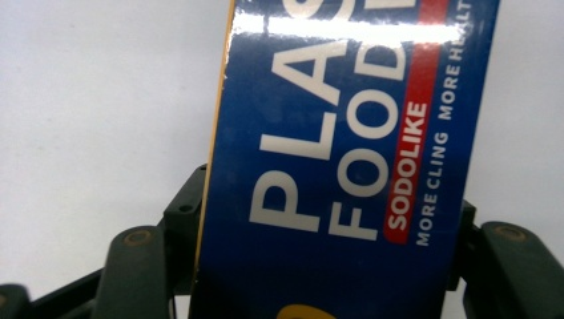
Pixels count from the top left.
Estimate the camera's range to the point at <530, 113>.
10.3 centimetres
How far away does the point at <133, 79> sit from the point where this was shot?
10.9 centimetres
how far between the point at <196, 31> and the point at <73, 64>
4.9 centimetres
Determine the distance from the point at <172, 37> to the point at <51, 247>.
9.5 centimetres
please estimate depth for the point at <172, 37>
10.8 centimetres
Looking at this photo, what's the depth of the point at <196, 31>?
10.7 centimetres
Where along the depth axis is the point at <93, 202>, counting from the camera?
11.2 centimetres
